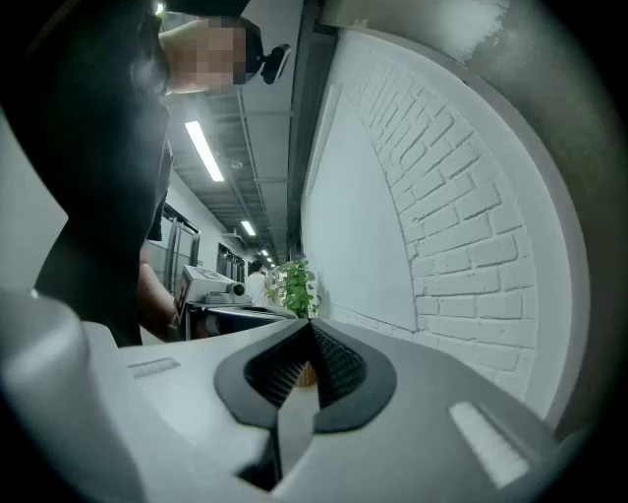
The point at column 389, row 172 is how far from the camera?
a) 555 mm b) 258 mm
a
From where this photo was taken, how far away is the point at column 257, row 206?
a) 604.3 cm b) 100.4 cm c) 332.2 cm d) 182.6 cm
c
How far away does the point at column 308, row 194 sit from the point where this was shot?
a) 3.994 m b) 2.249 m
b
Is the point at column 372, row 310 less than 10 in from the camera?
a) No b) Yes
a
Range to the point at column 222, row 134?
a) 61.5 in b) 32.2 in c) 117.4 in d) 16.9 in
a
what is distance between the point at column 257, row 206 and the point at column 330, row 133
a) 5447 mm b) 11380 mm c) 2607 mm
c
